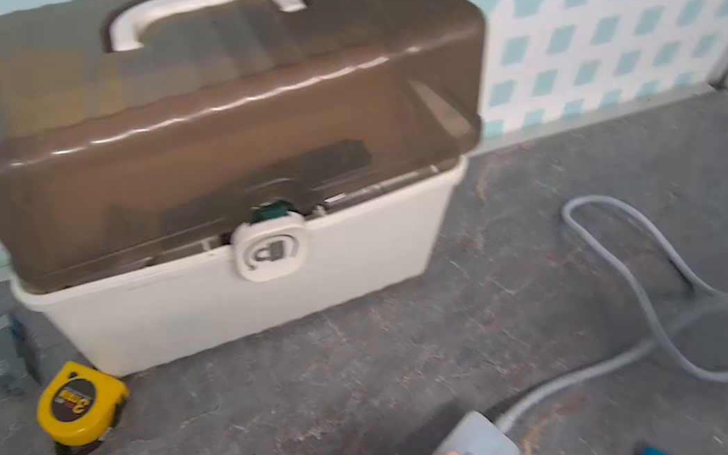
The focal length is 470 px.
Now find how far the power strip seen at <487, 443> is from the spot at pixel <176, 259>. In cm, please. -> 25.2 cm
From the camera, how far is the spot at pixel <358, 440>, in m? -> 0.360 m
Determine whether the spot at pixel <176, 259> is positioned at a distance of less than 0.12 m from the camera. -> no
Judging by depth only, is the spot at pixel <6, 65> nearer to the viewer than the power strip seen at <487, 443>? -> yes
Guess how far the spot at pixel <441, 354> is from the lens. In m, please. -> 0.415 m
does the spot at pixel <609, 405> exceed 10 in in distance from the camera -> yes
